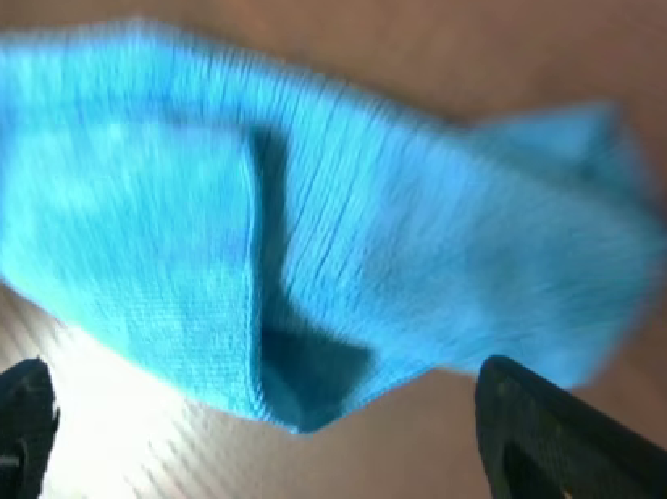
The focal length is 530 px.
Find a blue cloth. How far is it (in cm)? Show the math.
Position in the image: (306, 243)
Endpoints: (236, 412), (298, 68)
Span in the image = sqrt((298 - 236)^2 + (412 - 68)^2) = 350 px
Real span ≈ 12.8 cm
Depth = focal length * real span / span in the image = 530 * 12.8 / 350 = 19.4 cm
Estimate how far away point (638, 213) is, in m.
0.169
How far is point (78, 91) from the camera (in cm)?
21.6
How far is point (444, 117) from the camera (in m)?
0.190
